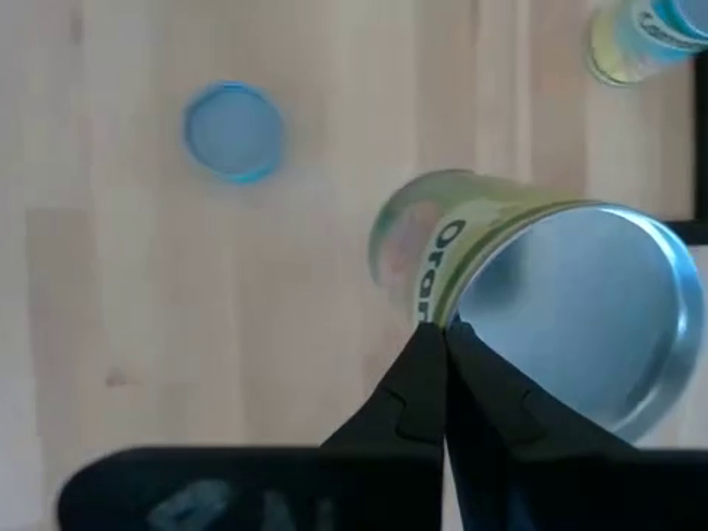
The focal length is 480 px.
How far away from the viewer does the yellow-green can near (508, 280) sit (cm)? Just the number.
13.3
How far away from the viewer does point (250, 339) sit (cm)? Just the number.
36.6
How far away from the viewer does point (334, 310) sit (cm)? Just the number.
36.9
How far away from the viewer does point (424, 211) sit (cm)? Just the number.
15.4
